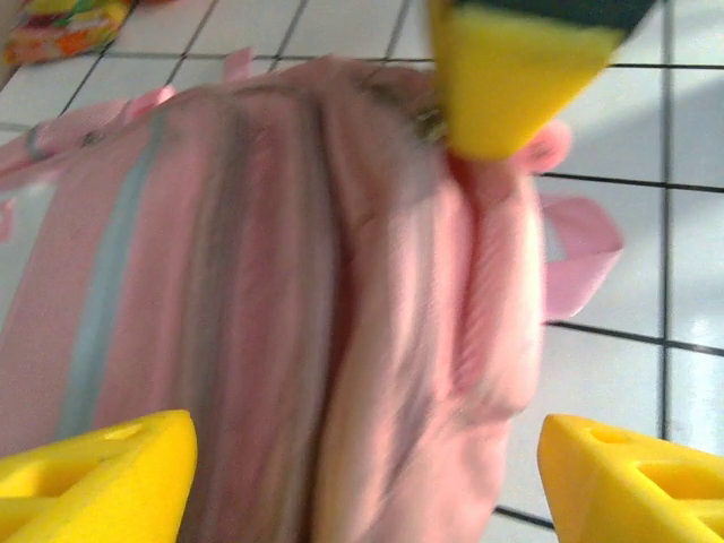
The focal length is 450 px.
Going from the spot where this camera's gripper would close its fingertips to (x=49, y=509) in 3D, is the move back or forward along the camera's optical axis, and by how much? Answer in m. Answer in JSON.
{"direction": "back", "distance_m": 0.036}

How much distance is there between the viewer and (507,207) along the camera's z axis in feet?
0.40

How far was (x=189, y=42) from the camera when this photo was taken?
16.84 inches

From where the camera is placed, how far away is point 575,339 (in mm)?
241

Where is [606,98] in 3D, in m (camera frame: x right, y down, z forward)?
(0.169, -0.120, 0.303)

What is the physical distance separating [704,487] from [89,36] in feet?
1.81

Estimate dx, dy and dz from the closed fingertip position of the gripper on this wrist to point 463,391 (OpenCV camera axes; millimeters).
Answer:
(25, -4, 21)

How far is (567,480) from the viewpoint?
83 mm

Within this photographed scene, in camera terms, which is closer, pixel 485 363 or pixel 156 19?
pixel 485 363

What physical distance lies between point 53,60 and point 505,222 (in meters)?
0.54

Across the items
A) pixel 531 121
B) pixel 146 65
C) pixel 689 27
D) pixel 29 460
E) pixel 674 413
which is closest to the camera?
pixel 29 460

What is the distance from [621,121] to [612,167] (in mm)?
39

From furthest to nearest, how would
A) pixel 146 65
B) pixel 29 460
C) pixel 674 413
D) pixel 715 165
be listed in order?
pixel 146 65, pixel 715 165, pixel 674 413, pixel 29 460

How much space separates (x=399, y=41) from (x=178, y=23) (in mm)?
236

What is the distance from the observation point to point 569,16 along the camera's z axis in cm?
8.4

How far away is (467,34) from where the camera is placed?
89 millimetres

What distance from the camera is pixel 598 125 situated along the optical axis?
0.971 feet

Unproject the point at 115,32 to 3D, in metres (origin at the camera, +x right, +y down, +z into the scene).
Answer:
(-0.245, -0.243, 0.444)

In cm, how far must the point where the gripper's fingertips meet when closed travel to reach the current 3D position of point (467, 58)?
8.2

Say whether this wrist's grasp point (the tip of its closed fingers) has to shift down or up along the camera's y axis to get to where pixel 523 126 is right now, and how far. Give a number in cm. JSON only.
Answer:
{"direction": "up", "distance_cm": 7.0}

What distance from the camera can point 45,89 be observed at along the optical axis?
441mm

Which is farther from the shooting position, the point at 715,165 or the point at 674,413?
the point at 715,165

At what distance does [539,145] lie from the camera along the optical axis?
0.12 meters

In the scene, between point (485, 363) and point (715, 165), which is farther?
point (715, 165)

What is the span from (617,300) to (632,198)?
6.9 centimetres

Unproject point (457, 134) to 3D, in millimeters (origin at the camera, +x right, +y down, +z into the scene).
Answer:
(25, -36, 116)
